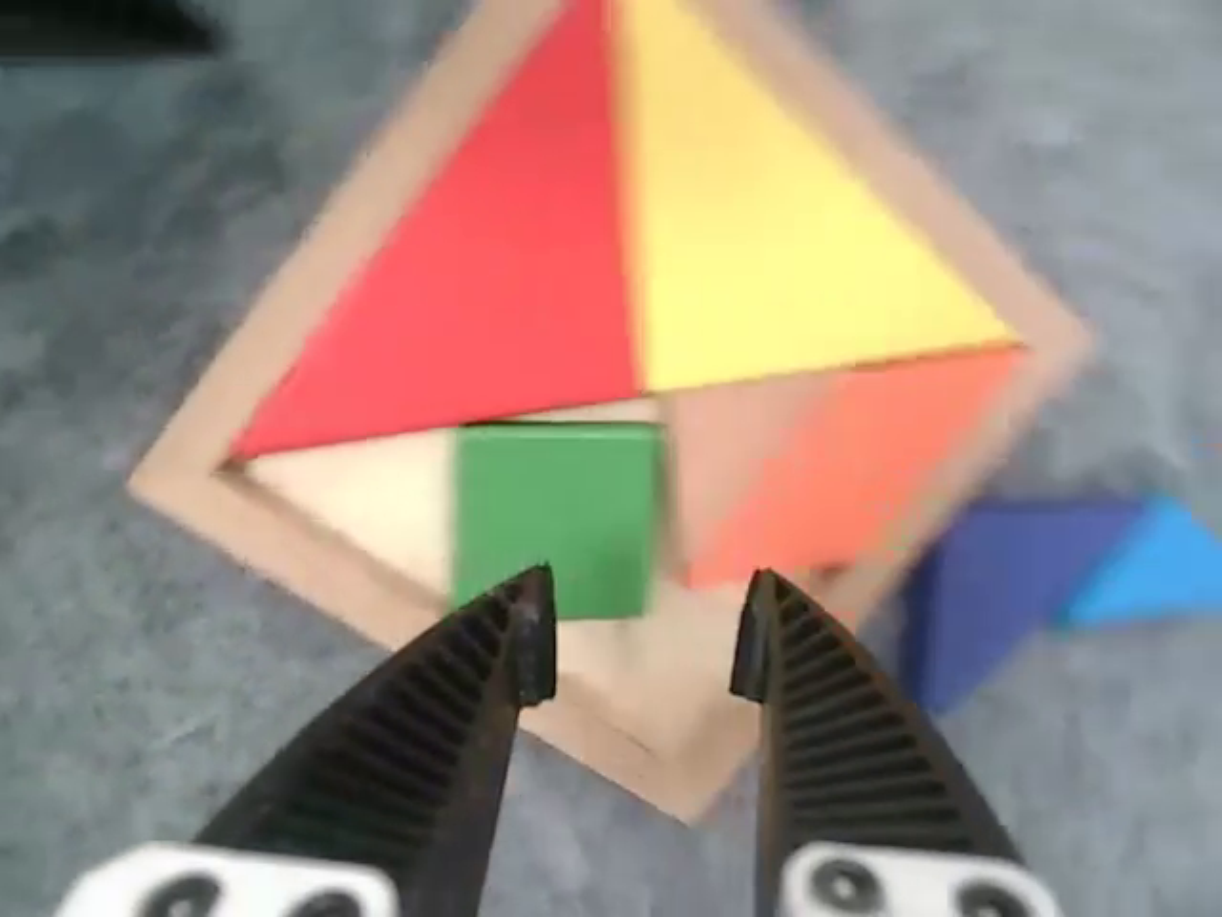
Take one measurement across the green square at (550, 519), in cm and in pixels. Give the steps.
True size: about 3.7 cm
Edge pixels: (450, 518), (660, 522)
Size in pixels = sqrt((660 - 450)^2 + (522 - 518)^2) = 210 px
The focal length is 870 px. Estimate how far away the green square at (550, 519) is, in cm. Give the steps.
Depth = focal length * true size / size in pixels = 870 * 3.7 / 210 = 15.3 cm
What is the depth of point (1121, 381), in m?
0.18
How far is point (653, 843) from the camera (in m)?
0.18
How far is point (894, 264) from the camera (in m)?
0.15
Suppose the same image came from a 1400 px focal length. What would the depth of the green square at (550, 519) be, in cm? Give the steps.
Depth = focal length * true size / size in pixels = 1400 * 3.7 / 210 = 24.7 cm
